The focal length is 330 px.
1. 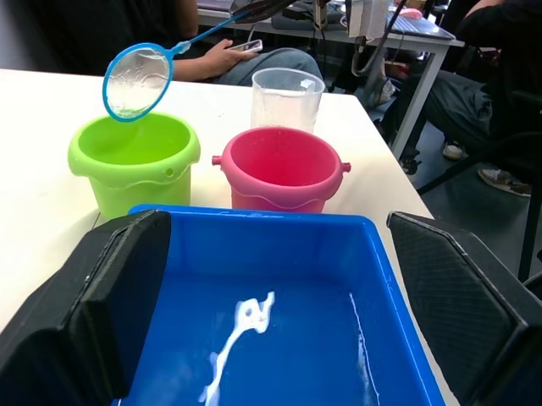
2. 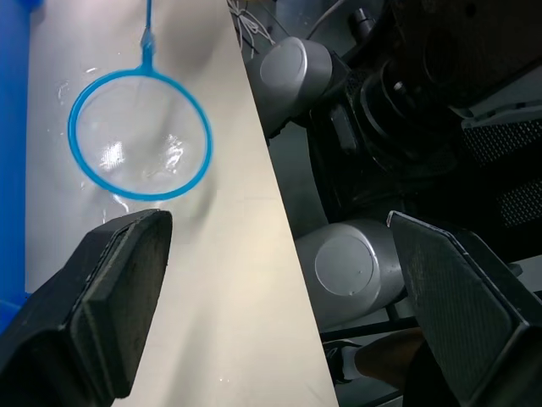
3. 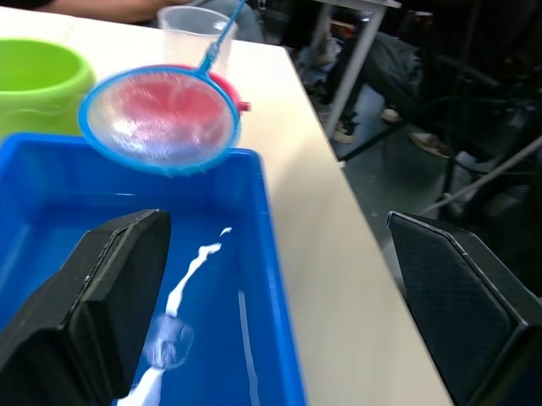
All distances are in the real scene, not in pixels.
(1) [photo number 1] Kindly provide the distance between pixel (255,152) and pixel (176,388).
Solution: Somewhere around 21.9 centimeters.
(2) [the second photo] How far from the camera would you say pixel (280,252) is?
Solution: Maybe 22.8 centimeters.
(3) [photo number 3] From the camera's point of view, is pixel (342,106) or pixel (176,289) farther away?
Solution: That's pixel (342,106).
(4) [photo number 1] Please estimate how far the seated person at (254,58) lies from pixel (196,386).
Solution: It's about 87.7 centimeters.
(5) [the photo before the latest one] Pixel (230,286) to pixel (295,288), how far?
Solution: Just about 4.5 centimeters.
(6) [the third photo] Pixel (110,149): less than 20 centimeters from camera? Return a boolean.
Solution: true
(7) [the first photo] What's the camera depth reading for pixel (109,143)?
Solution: Pixel (109,143) sits about 32.3 centimeters away.
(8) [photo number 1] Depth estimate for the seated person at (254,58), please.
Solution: Somewhere near 92.0 centimeters.
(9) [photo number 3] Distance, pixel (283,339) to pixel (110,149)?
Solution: I get 13.3 centimeters.
